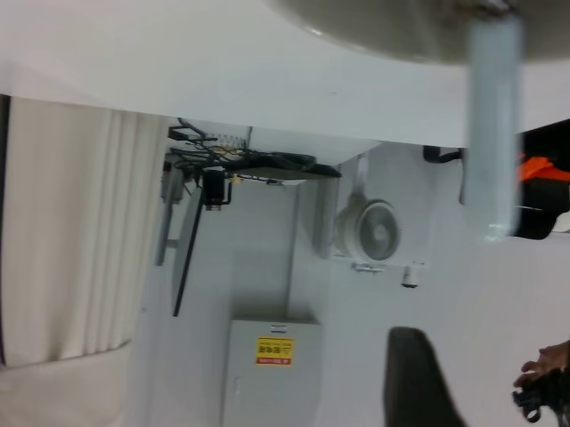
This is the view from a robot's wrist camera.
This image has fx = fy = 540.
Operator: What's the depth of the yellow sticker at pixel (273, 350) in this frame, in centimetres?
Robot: 233.4 centimetres
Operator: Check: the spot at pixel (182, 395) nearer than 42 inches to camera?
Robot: no
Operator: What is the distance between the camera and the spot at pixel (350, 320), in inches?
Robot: 96.7 inches
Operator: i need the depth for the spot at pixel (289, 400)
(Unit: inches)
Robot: 92.9 inches
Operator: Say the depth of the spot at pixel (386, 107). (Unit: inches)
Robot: 21.7 inches
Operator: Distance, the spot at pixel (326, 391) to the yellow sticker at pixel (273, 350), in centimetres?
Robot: 32.0 centimetres
